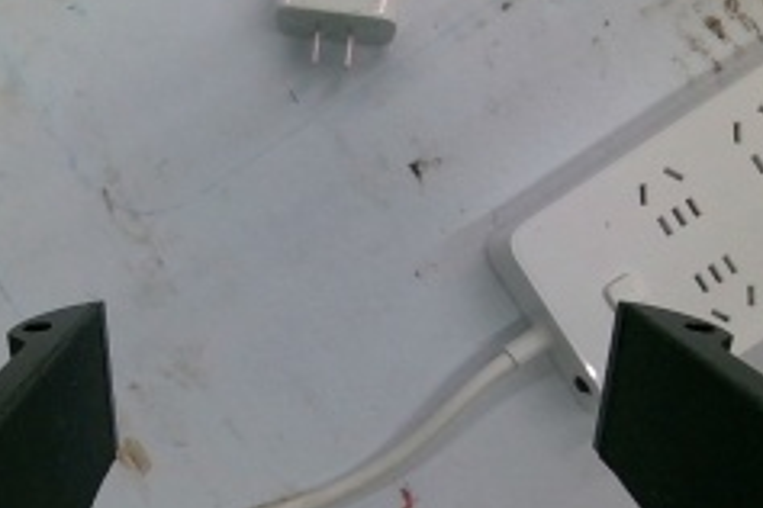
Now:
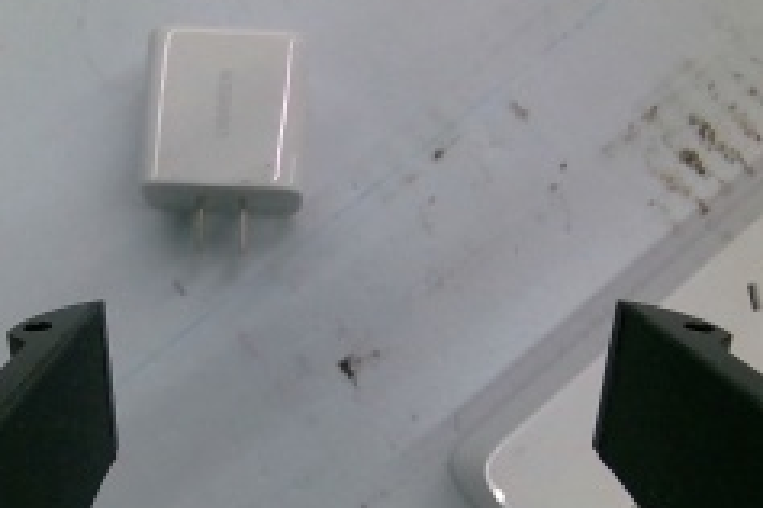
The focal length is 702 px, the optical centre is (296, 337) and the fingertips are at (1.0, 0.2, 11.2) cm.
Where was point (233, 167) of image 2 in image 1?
[348, 0]
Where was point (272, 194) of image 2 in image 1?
[375, 24]
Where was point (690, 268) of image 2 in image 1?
[691, 107]
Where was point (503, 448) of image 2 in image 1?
[527, 226]
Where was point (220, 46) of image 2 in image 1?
out of view
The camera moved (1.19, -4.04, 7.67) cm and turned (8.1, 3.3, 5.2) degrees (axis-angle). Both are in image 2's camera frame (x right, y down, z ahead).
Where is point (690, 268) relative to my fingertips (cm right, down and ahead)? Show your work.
In image 1: (691, 107)
Lens distortion: small
Corrected for the turn = (691, 107) rotated by (-8.1, -3.3, -5.2) degrees = (610, 187)
Disparity in y = 187 - 268 = -81 px
Pixels from centre = 187 - 337 = -150 px
Depth = (focal length * move down - pixels from centre * move ahead) / disparity = (702 * (-4.04) - (-150) * 7.67) / (-81) = (-2836.08 - (-1150.5)) / (-81) = -1685.58 / (-81) = 20.8 cm
Right of the camera = (x - centre x) * depth / focal length = (690 - 296) * 20.8 / 702 = 11.7 cm
Down from the camera = (y - centre y) * depth / focal length = (268 - 337) * 20.8 / 702 = -2.0 cm
Offset = (right, down, depth) - fingertips = (11.7, -2.0, 20.8) - (1.0, 0.2, 11.2) = (10.7, -2.2, 9.6) cm
Between the fingers? no
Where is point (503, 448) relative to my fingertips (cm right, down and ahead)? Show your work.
In image 1: (527, 226)
Lens distortion: small
Corrected for the turn = (527, 226) rotated by (-8.1, -3.3, -5.2) degrees = (474, 309)
Disparity in y = 309 - 448 = -139 px
Pixels from centre = 309 - 337 = -28 px
Depth = (focal length * move down - pixels from centre * move ahead) / disparity = (702 * (-4.04) - (-28) * 7.67) / (-139) = (-2836.08 - (-214.76)) / (-139) = -2621.32 / (-139) = 18.9 cm
Right of the camera = (x - centre x) * depth / focal length = (503 - 296) * 18.9 / 702 = 5.6 cm
Down from the camera = (y - centre y) * depth / focal length = (448 - 337) * 18.9 / 702 = 3.0 cm
Offset = (right, down, depth) - fingertips = (5.6, 3.0, 18.9) - (1.0, 0.2, 11.2) = (4.6, 2.8, 7.7) cm
Between the fingers? no
